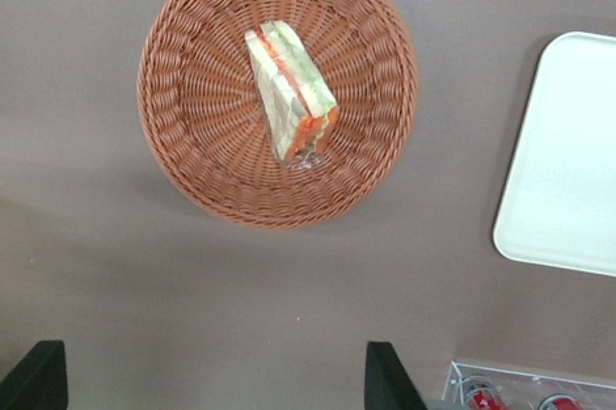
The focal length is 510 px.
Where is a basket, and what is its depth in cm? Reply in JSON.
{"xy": [189, 147], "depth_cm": 58.6}
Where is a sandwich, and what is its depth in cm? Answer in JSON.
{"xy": [291, 92], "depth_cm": 47.2}
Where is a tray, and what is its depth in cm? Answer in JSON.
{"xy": [595, 160], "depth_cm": 57.8}
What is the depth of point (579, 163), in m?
0.58
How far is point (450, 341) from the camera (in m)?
0.64
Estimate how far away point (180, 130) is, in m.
0.58
